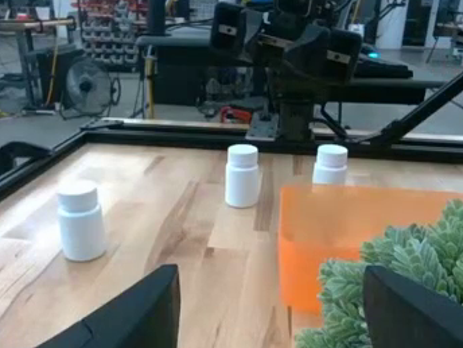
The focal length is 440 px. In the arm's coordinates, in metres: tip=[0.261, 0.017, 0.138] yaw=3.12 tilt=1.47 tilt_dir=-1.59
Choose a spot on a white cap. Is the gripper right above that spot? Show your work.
White cap: at (240, 151)
Spot straight below the gripper: below the picture
Offset right in the picture ≈ -0.003 m
Offset up in the picture ≈ 0.409 m
Picture right, in the arm's axes = (cos(yaw), sin(yaw)) = (cos(3.12), sin(3.12)) = (-1.000, 0.022)
Picture up, in the arm's axes = (-sin(yaw), cos(yaw)) = (-0.022, -1.000)
Move = offset right × picture right + offset up × picture up = -0.003 × (-1.000, 0.022) + 0.409 × (-0.022, -1.000) = (-0.006, -0.409) m
Target = tip + move = (0.261, 0.017) + (-0.006, -0.409) = (0.255, -0.392) m
Length of the move = √((-0.006)² + (-0.409)²) = 0.409 m
Lined up (within 0.02 m)? 0.409 ≥ 0.02, so no
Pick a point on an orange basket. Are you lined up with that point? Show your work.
Orange basket: at (335, 216)
Spot straight below the gripper: below the picture
Offset right in the picture ≈ 0.092 m
Offset up in the picture ≈ 0.293 m
Picture right, in the arm's axes = (cos(yaw), sin(yaw)) = (cos(3.12), sin(3.12)) = (-1.000, 0.022)
Picture up, in the arm's axes = (-sin(yaw), cos(yaw)) = (-0.022, -1.000)
Move = offset right × picture right + offset up × picture up = 0.092 × (-1.000, 0.022) + 0.293 × (-0.022, -1.000) = (-0.098, -0.291) m
Target = tip + move = (0.261, 0.017) + (-0.098, -0.291) = (0.163, -0.274) m
Length of the move = √((-0.098)² + (-0.291)²) = 0.307 m
Lined up (within 0.02 m)? 0.307 ≥ 0.02, so no
